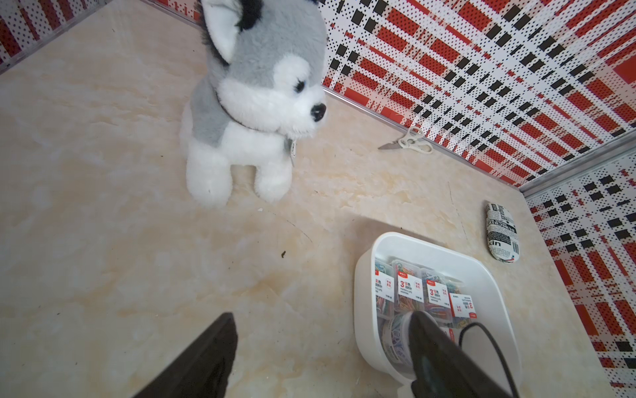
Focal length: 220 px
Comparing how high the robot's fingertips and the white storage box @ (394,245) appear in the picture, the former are lower.
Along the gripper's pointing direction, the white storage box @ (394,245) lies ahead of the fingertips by 19.6cm.
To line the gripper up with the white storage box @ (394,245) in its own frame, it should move 10.5cm right and 11.6cm down.
